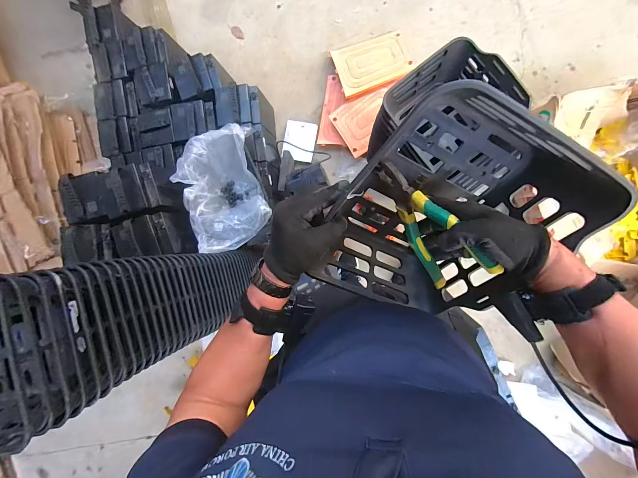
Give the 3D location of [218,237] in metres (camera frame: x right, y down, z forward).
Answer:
(-0.396, -0.006, 1.085)

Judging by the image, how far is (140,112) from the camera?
108.7cm

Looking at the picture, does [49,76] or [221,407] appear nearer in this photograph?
[221,407]

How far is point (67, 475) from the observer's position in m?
1.202

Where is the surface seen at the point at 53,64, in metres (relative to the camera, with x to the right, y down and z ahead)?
(-1.066, -0.701, 1.107)

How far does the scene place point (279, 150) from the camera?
134.5 cm

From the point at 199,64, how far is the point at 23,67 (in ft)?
2.268

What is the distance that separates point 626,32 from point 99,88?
1949 mm

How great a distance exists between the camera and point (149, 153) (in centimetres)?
113.5

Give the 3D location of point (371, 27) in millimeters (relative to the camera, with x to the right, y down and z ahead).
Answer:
(221, -891, 1165)

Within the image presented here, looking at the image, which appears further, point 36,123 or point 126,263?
point 36,123

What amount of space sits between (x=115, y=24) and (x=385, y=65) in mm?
991

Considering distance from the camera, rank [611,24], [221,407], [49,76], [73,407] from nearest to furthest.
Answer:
[221,407], [73,407], [611,24], [49,76]

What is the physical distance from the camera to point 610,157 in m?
1.081

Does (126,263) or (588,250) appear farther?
(588,250)

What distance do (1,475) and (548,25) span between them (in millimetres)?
2669

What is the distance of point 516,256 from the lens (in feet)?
0.941

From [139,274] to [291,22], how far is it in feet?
3.876

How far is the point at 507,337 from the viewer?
4.229 ft

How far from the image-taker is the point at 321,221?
0.353 m

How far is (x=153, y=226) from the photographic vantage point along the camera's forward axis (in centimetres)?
94.5

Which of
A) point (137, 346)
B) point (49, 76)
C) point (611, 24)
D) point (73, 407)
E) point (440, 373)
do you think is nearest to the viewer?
point (440, 373)

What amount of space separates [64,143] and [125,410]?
1.282 metres
